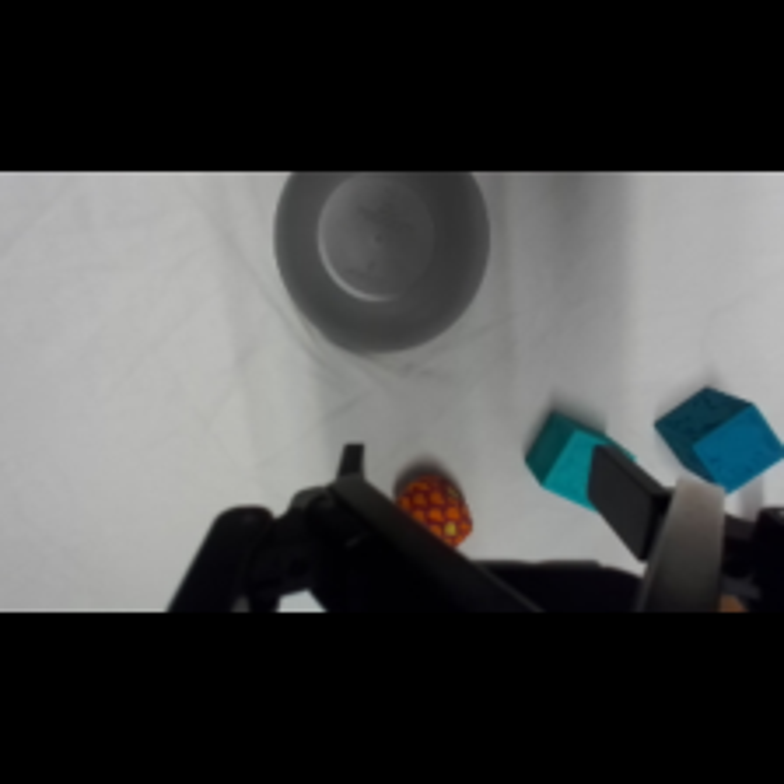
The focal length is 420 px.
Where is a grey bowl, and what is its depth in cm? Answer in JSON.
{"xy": [376, 260], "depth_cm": 28.6}
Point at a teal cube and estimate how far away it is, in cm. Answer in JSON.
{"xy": [561, 456], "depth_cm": 33.2}
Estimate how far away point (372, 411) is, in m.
0.373
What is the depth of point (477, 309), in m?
0.352
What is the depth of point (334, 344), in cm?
36.0
